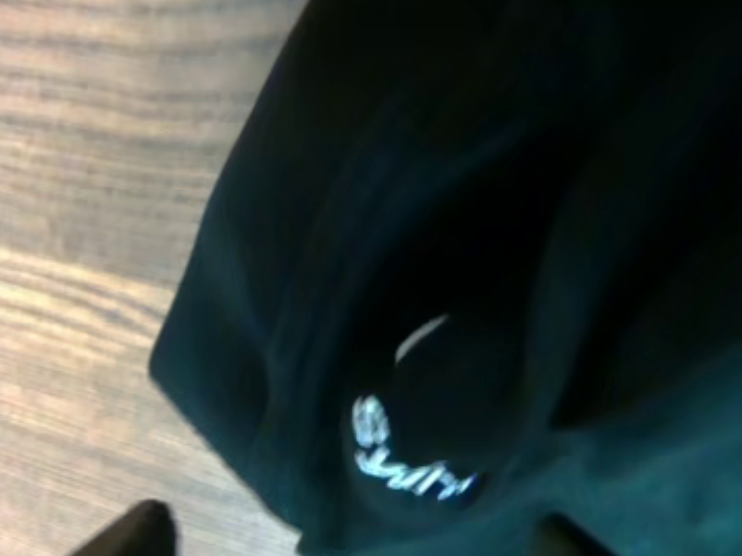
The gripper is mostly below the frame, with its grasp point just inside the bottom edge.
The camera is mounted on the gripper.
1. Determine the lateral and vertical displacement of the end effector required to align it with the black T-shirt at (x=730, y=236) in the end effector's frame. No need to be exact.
7 centimeters to the right, then 3 centimeters up
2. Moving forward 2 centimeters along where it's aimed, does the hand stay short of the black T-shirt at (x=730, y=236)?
Yep
